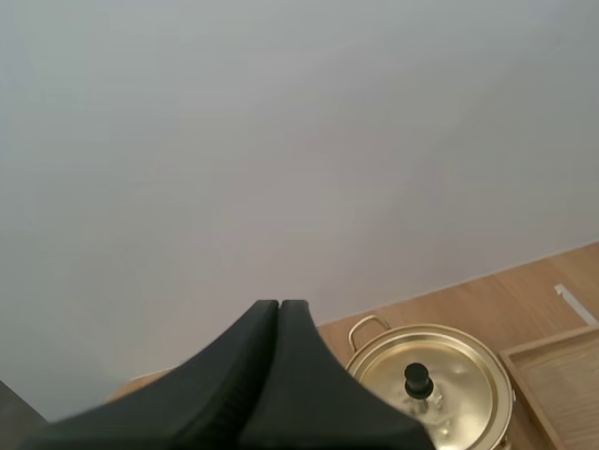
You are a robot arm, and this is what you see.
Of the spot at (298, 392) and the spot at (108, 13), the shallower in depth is the spot at (298, 392).
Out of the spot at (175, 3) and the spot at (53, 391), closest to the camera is the spot at (175, 3).
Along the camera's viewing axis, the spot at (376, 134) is 0.48 metres out.
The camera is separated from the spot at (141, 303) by 0.59 metres.
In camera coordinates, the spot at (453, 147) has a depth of 0.50 metres.
